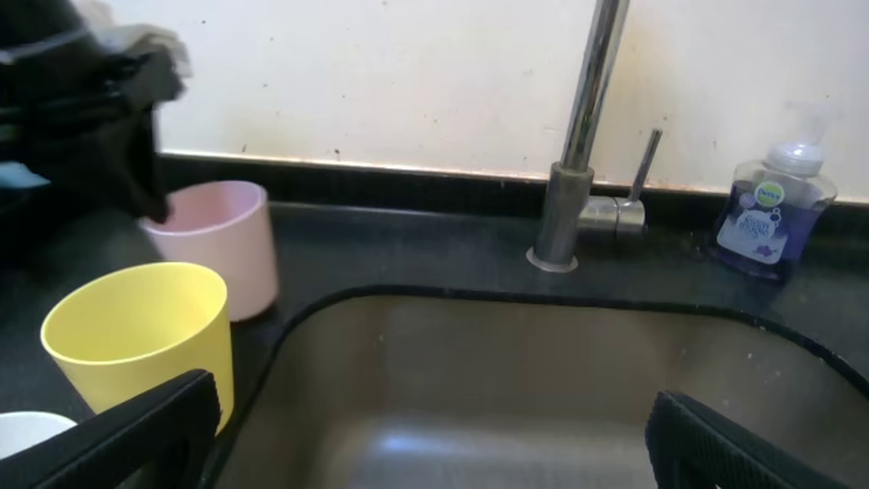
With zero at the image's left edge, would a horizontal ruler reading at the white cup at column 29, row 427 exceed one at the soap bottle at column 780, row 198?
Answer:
no
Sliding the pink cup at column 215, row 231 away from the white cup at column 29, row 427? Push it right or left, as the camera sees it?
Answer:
right
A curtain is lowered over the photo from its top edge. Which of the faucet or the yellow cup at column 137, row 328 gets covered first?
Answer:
the faucet
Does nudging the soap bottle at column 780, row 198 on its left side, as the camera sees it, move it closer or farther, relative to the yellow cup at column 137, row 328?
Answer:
farther
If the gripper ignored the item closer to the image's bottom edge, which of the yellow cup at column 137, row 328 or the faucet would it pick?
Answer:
the faucet
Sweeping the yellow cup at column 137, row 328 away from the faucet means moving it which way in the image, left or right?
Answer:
left
